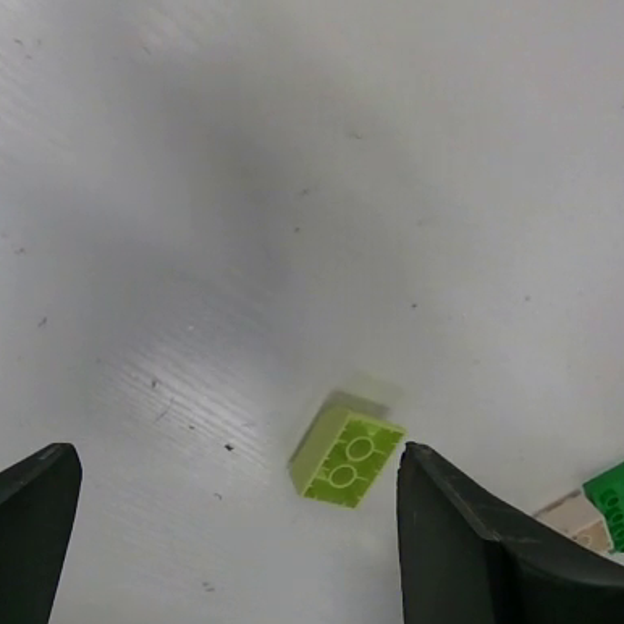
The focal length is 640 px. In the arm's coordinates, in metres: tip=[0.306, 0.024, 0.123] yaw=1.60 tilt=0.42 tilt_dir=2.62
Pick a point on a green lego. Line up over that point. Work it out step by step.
Green lego: at (346, 448)
Spot straight below the gripper: (161, 289)
Error right in the image ≈ 0.074 m
Error up in the image ≈ -0.073 m
Image right, in the arm's axes = (cos(yaw), sin(yaw)) = (cos(1.60), sin(1.60)) = (-0.029, 1.000)
Image up, in the arm's axes = (-sin(yaw), cos(yaw)) = (-1.000, -0.029)
Move = error right * image right + error up * image up = 0.074 * (-0.029, 1.000) + (-0.073) * (-1.000, -0.029) = (0.071, 0.076) m
Target = tip + move = (0.306, 0.024) + (0.071, 0.076) = (0.377, 0.100) m
Length of the move = sqrt(0.071^2 + 0.076^2) = 0.104 m
Lined up already (within 0.02 m)? 0.104 >= 0.02, so no
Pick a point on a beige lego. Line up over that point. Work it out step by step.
Beige lego: at (573, 514)
Spot straight below the gripper: (161, 289)
Error right in the image ≈ 0.218 m
Error up in the image ≈ -0.145 m
Image right, in the arm's axes = (cos(yaw), sin(yaw)) = (cos(1.60), sin(1.60)) = (-0.029, 1.000)
Image up, in the arm's axes = (-sin(yaw), cos(yaw)) = (-1.000, -0.029)
Move = error right * image right + error up * image up = 0.218 * (-0.029, 1.000) + (-0.145) * (-1.000, -0.029) = (0.139, 0.222) m
Target = tip + move = (0.306, 0.024) + (0.139, 0.222) = (0.445, 0.246) m
Length of the move = sqrt(0.139^2 + 0.222^2) = 0.262 m
Lined up already (within 0.02 m)? 0.262 >= 0.02, so no
